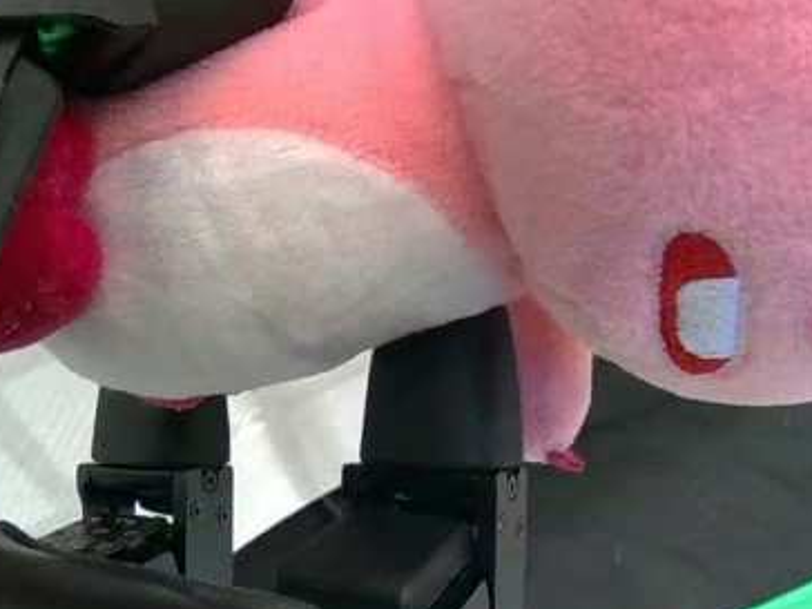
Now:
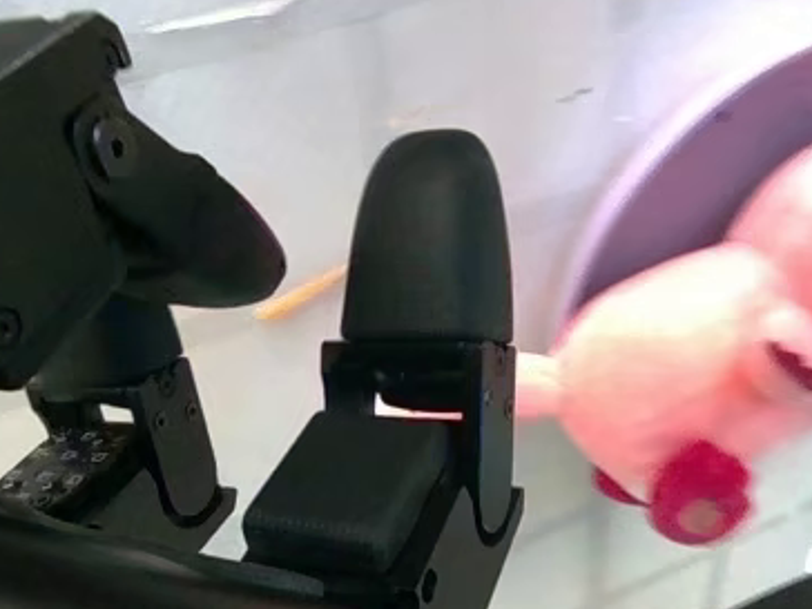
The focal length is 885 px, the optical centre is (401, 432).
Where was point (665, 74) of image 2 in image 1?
out of view
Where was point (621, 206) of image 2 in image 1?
out of view
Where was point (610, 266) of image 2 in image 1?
out of view
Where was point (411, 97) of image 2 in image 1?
out of view
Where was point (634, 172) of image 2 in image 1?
out of view
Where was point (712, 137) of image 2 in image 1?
out of view
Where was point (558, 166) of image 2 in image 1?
out of view
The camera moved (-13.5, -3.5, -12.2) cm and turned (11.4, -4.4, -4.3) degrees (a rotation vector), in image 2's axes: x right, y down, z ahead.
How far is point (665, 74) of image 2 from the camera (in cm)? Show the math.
Same point in image 1: out of view, so can't triangulate
Depth by eye ≈ 30.0 cm
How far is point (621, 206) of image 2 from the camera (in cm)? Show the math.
Same point in image 1: out of view, so can't triangulate
Depth by eye ≈ 31.5 cm
